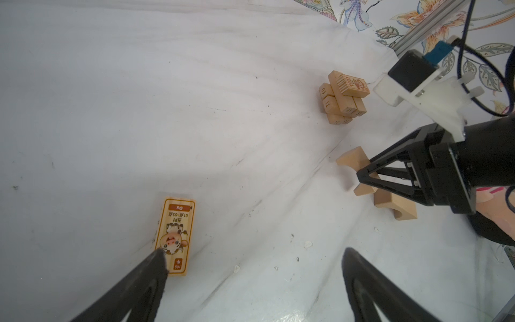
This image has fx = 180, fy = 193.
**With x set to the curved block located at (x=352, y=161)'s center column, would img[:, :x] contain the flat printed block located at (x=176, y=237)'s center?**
yes

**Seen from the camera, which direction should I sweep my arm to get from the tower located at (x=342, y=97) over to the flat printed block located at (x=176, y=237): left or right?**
left

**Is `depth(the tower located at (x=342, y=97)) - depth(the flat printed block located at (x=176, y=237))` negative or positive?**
positive

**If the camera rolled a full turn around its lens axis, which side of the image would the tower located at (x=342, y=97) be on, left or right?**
right

